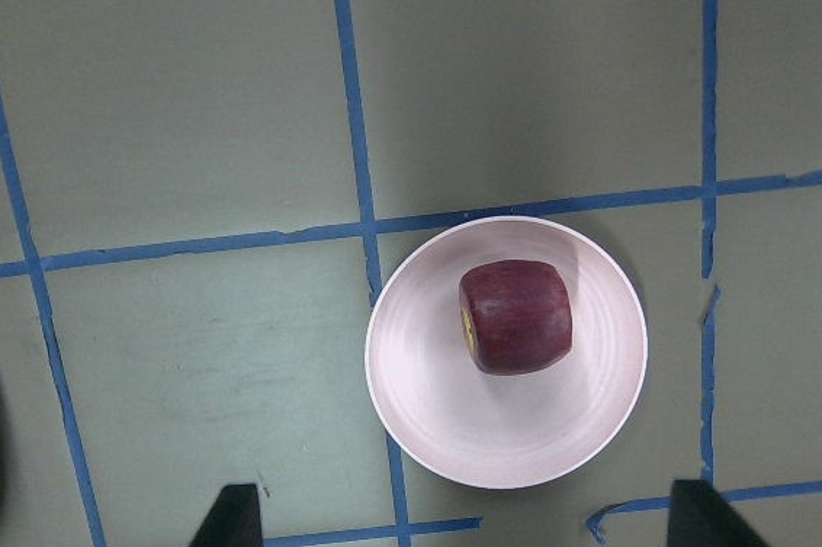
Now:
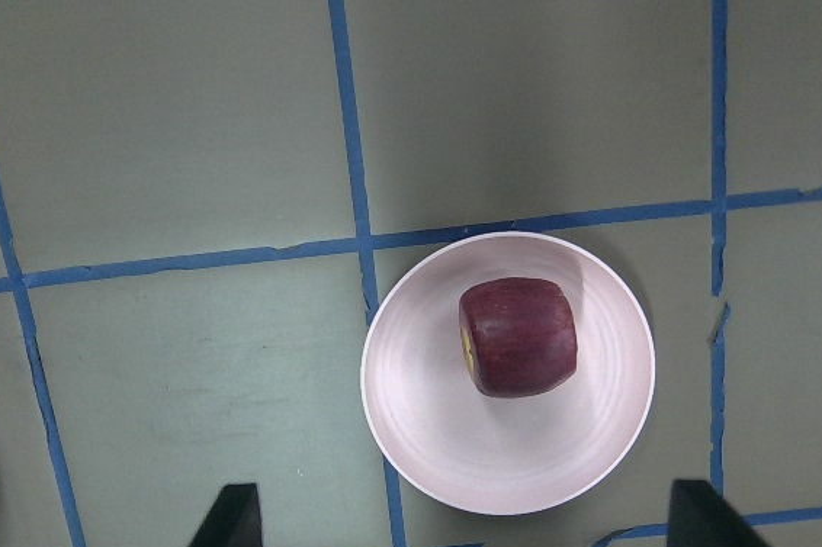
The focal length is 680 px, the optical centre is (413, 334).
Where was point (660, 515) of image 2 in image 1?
[650, 491]
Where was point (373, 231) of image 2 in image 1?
[377, 216]
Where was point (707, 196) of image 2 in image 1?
[698, 182]
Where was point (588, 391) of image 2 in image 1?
[583, 368]
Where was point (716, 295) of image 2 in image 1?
[706, 277]
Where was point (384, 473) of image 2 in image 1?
[387, 449]
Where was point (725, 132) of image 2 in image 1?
[715, 120]
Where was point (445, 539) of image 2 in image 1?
[445, 512]
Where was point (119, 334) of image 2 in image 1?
[132, 315]
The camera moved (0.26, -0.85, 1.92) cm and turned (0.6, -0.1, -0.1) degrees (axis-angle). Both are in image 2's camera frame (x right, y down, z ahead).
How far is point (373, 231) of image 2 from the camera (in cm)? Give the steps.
Match in image 1: (377, 216)
Lens distortion: small
With the camera's turn undone = (377, 216) rotated by (-0.6, 0.1, 0.1) degrees = (378, 223)
Shift in y = 223 − 231 = -8 px, too small to triangulate
Depth by eye ≈ 46.2 cm
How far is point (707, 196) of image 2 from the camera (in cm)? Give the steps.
Match in image 1: (698, 182)
Lens distortion: small
With the camera's turn undone = (698, 182) rotated by (-0.6, 0.1, 0.1) degrees = (699, 190)
Shift in x = 699 − 707 = -8 px, too small to triangulate
Depth by eye ≈ 45.9 cm
